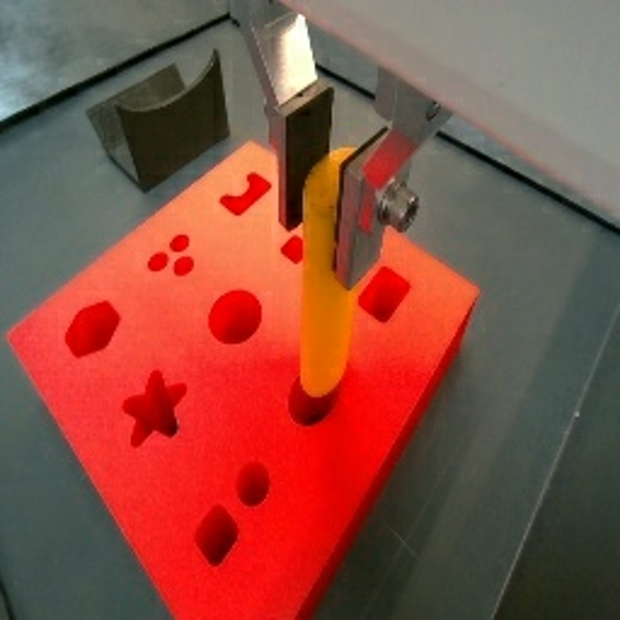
[request] Distance of pixel x=575, y=536 from the lens? Round it.
[reply] 8 inches.
[request] Distance of pixel x=323, y=425 from the lens? Round it.
[reply] 8 inches.
[request] Distance of pixel x=422, y=342 from the lens? Round it.
[reply] 9 inches.
[request] Distance of pixel x=434, y=299 from the lens? Round it.
[reply] 10 inches.
[request] Distance of pixel x=35, y=277 from the lens? Round it.
[reply] 14 inches.
